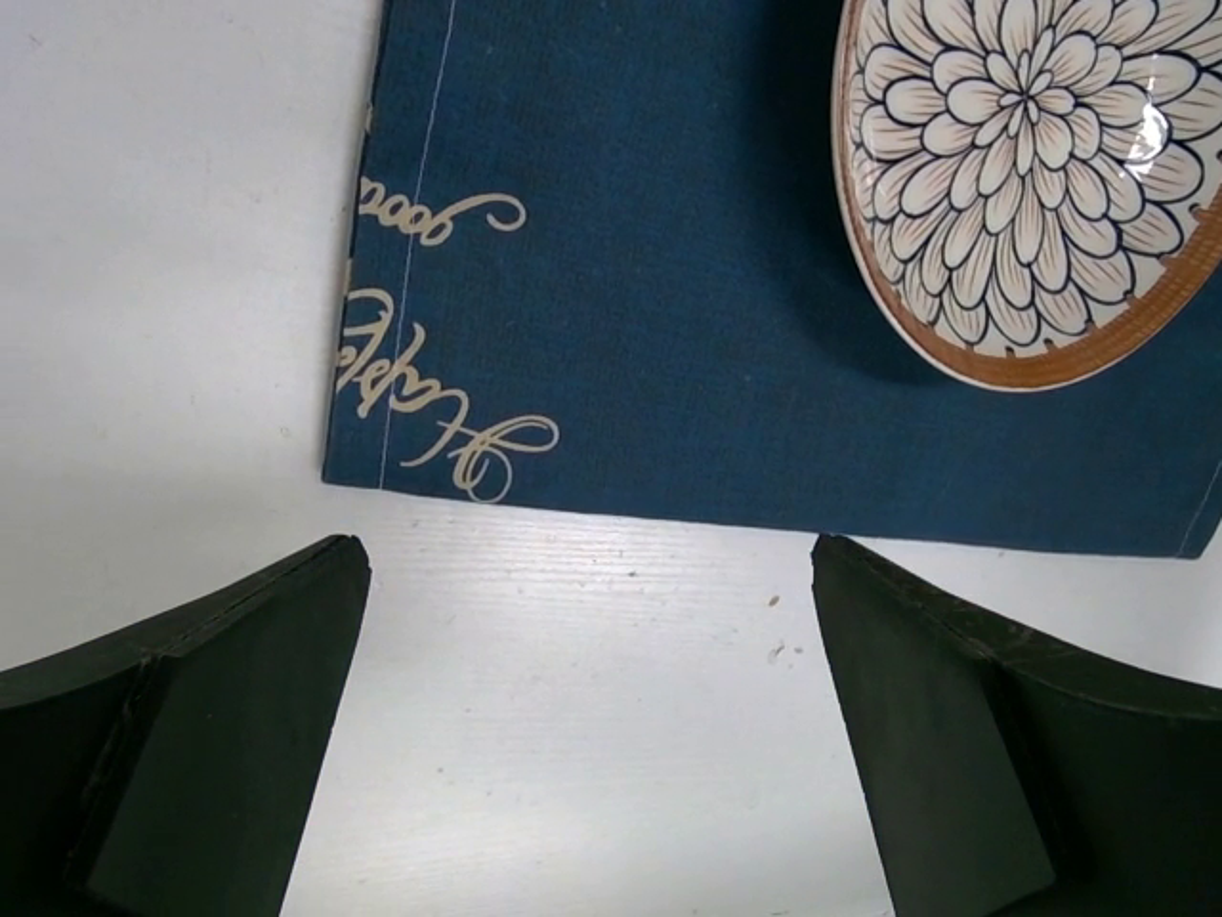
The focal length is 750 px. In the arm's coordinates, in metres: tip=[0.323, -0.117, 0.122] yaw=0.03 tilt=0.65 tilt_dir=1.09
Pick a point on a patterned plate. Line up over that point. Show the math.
Patterned plate: at (1028, 172)
Where the gripper would land: (483, 420)
Offset right in the picture ≈ 0.209 m
Offset up in the picture ≈ 0.079 m
Picture right, in the arm's axes = (cos(yaw), sin(yaw)) = (cos(0.03), sin(0.03)) = (1.000, 0.030)
Picture up, in the arm's axes = (-sin(yaw), cos(yaw)) = (-0.030, 1.000)
Move = offset right × picture right + offset up × picture up = 0.209 × (1.000, 0.030) + 0.079 × (-0.030, 1.000) = (0.207, 0.085) m
Target = tip + move = (0.323, -0.117) + (0.207, 0.085) = (0.530, -0.032) m
Distance to move = √(0.207² + 0.085²) = 0.224 m
Lined up before the move (within 0.02 m)? 0.224 ≥ 0.02, so no
